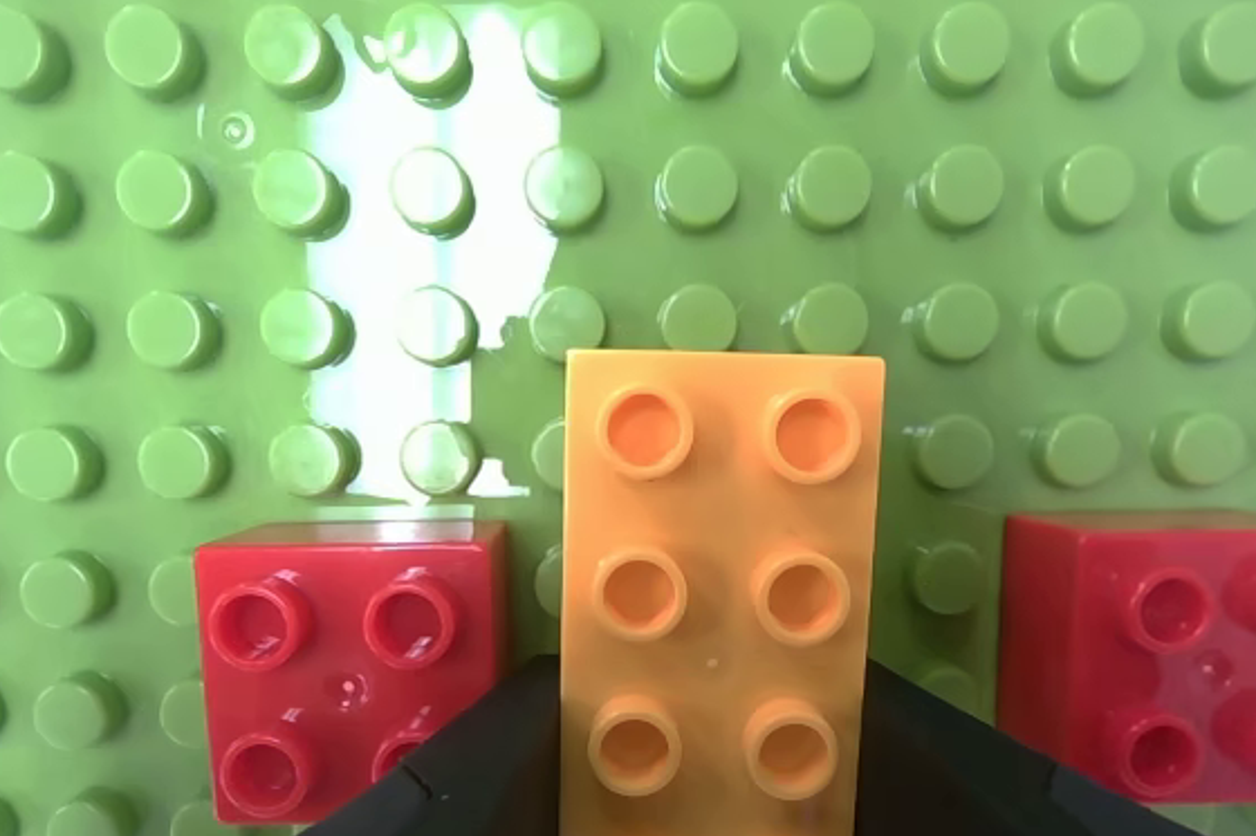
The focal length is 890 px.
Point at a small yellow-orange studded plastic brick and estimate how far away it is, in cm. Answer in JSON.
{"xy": [718, 642], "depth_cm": 9.4}
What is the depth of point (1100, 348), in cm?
11.0
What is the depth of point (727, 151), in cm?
10.8
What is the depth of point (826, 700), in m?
0.095
